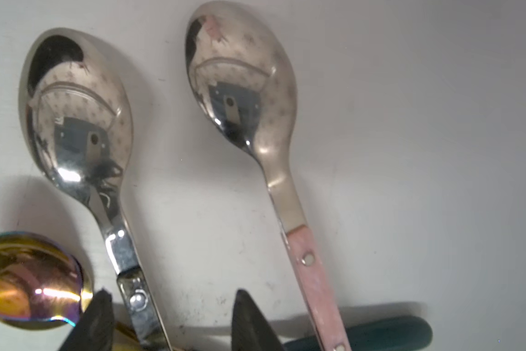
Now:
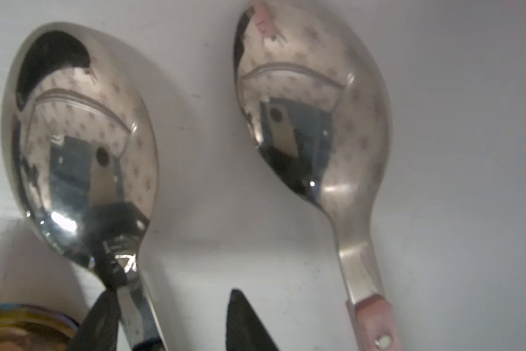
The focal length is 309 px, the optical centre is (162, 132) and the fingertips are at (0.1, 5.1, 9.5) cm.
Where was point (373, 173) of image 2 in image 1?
[288, 131]
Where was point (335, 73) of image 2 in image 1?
[264, 66]
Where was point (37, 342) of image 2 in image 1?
[42, 268]
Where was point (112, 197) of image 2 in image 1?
[101, 157]
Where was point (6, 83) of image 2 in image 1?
[21, 73]
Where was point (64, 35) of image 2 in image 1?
[64, 38]
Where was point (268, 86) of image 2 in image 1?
[215, 74]
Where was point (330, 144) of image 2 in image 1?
[259, 114]
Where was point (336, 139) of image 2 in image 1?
[263, 110]
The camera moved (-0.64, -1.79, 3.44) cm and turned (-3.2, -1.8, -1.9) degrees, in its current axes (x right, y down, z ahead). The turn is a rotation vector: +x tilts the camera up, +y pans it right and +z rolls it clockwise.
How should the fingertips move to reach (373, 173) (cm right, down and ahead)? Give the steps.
Match in image 1: (288, 131)
Lens distortion: small
Without the rotation = (288, 131) rotated by (3.2, 1.8, 1.9) degrees = (300, 118)
Parallax in x = 300 - 373 = -73 px
Pixels from centre = 300 - 162 = 138 px
Depth = (focal length * move right - pixels from centre * move ahead) / parallax = (309 * (-0.64) - 138 * 3.44) / (-73) = (-197.76 - 474.72) / (-73) = -672.48 / (-73) = 9.2 cm
Right of the camera = (x - centre x) * depth / focal length = (373 - 162) * 9.2 / 309 = 6.3 cm
Down from the camera = (y - centre y) * depth / focal length = (173 - 132) * 9.2 / 309 = 1.2 cm
Offset = (right, down, depth) - fingertips = (6.3, 1.2, 9.2) - (0.1, 5.1, 9.5) = (6.2, -3.9, -0.3) cm
Would the fingertips close on that exact spot? no
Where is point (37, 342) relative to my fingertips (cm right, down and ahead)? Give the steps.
Match in image 1: (42, 268)
Lens distortion: small
Without the rotation = (42, 268) rotated by (3.2, 1.8, 1.9) degrees = (52, 243)
Parallax in y = 243 - 342 = -99 px
Pixels from centre = 243 - 132 = 111 px
Depth = (focal length * move down - pixels from centre * move ahead) / parallax = (309 * (-1.79) - 111 * 3.44) / (-99) = (-553.11 - 381.84) / (-99) = -934.95 / (-99) = 9.4 cm
Right of the camera: about -3.8 cm
Down from the camera: about 6.0 cm
Offset = (right, down, depth) - fingertips = (-3.8, 6.0, 9.4) - (0.1, 5.1, 9.5) = (-3.9, 0.9, -0.1) cm
Would the fingertips close on that exact spot? maybe
